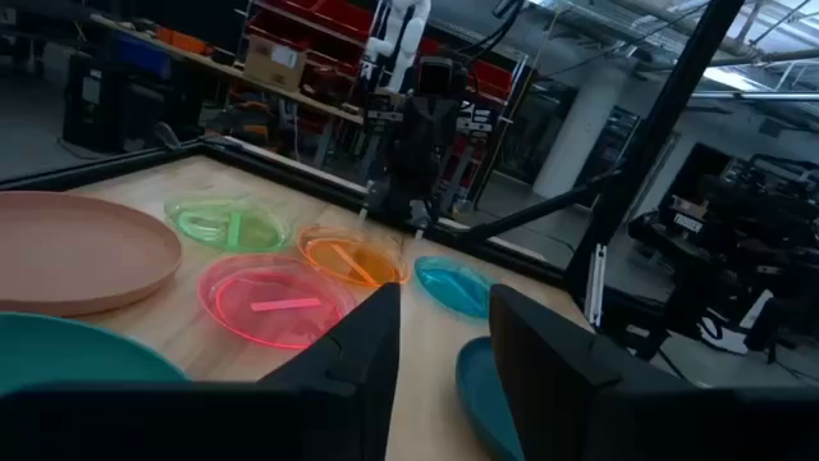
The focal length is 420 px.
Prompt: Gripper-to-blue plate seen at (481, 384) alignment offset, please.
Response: Right by 2.3 inches, down by 9.0 inches

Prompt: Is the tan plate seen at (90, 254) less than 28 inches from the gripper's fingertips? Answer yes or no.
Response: Yes

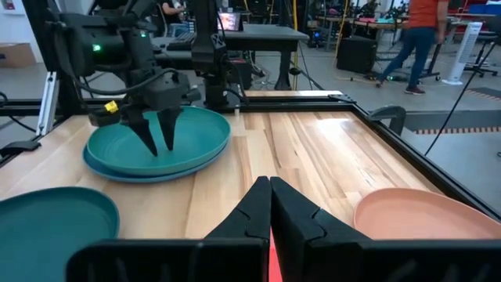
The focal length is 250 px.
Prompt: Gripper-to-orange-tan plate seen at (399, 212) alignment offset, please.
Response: Right by 7.8 inches, down by 6.2 inches

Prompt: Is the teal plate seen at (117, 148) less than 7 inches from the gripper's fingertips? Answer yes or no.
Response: No

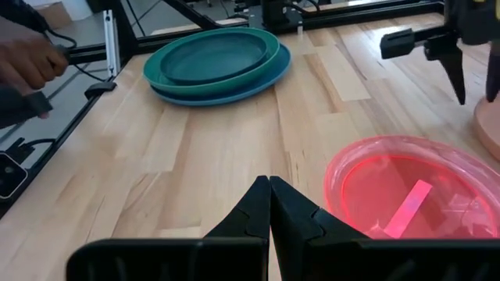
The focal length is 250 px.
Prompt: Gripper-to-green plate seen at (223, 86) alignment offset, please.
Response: Left by 1.9 inches, up by 0.0 inches

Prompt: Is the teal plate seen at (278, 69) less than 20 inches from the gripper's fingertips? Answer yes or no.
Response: Yes

